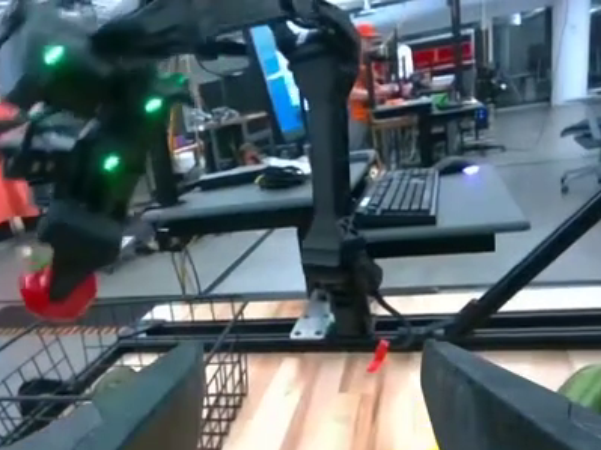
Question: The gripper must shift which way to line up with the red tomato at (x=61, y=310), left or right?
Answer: The answer is left.

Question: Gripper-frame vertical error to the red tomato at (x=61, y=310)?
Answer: You'd move 12.6cm down.

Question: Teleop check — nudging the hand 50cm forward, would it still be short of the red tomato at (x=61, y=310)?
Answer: No.

